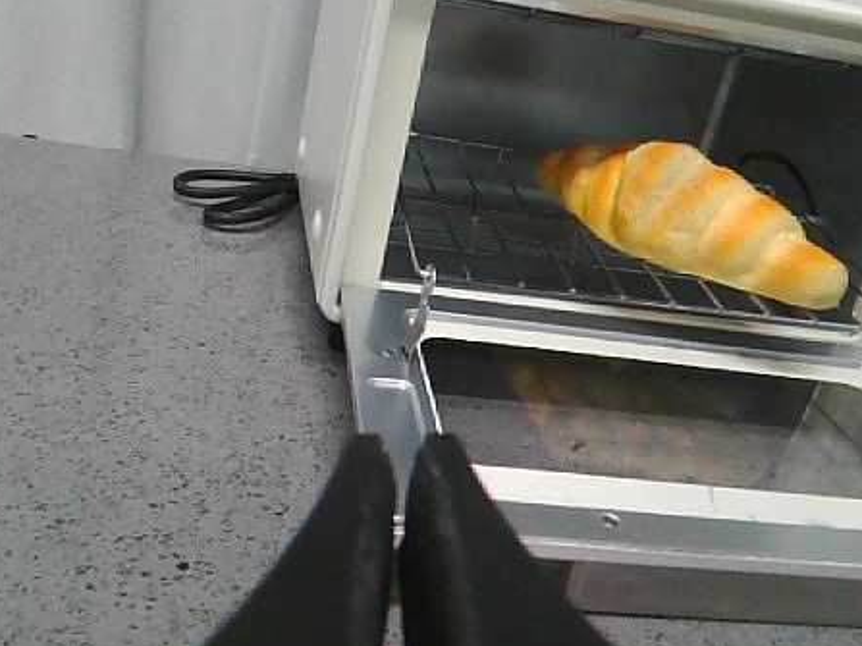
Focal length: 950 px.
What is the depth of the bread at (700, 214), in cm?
45.6
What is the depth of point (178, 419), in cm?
38.7
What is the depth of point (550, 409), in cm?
44.7
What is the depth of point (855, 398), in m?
0.46
